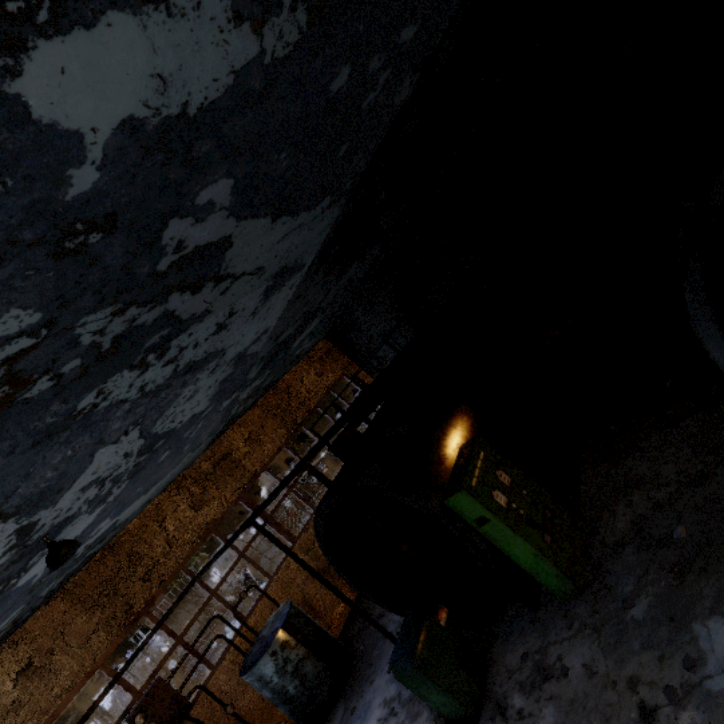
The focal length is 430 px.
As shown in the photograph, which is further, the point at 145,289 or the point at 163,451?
the point at 163,451

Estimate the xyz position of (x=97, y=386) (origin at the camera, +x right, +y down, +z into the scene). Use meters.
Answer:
(-2.90, 0.26, 4.69)

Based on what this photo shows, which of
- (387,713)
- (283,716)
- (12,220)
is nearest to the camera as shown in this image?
(12,220)

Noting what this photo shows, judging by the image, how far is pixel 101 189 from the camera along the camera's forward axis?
9.18 feet

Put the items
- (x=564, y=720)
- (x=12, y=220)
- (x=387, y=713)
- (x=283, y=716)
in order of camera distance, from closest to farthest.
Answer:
(x=12, y=220), (x=564, y=720), (x=387, y=713), (x=283, y=716)

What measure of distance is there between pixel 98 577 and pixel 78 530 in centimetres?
393

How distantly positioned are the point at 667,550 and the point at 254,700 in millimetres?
10652

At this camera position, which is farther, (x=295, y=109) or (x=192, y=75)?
(x=295, y=109)

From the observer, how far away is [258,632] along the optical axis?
12122 millimetres

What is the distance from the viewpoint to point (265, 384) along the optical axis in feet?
50.6

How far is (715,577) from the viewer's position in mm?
5114

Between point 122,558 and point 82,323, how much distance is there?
34.2ft

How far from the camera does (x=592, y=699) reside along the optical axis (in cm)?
535

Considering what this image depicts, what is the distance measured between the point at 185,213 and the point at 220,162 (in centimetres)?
54

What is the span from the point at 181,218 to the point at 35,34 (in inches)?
76.3

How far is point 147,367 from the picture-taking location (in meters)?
5.49

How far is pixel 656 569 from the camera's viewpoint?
5.82 m

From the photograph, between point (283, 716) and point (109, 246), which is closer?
point (109, 246)

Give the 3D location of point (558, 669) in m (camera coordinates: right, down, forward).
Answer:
(2.73, 4.27, 6.02)

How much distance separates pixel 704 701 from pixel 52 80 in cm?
728

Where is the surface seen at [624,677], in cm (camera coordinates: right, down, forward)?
(315, 379, 520)

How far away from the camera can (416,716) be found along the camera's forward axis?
7.78 m

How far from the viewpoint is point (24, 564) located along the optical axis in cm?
688
